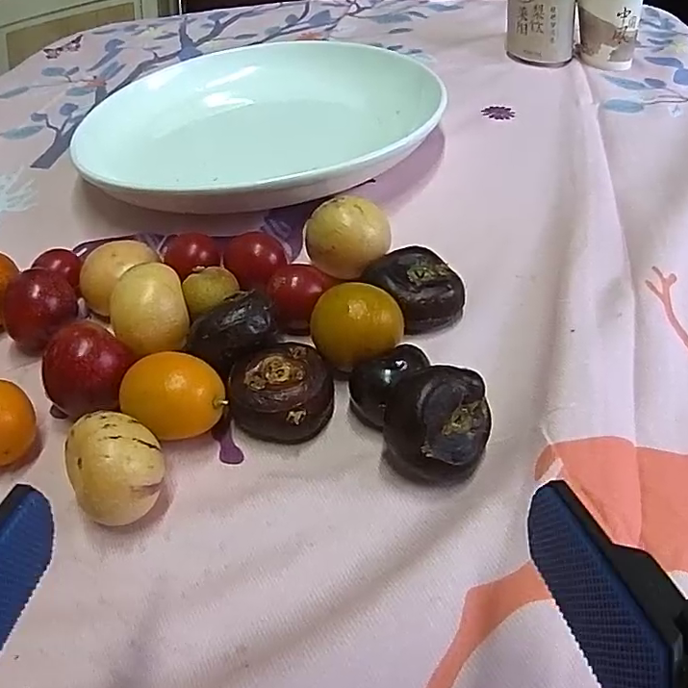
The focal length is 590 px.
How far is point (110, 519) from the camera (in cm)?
19.1
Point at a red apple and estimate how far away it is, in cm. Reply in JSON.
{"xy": [88, 362], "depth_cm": 22.8}
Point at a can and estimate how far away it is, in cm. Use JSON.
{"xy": [542, 1], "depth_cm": 43.5}
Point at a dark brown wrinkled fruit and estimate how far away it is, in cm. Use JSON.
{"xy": [280, 388], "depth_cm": 22.2}
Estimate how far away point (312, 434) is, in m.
0.228
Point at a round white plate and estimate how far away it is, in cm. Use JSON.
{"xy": [269, 123], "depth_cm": 41.7}
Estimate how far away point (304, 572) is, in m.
0.184
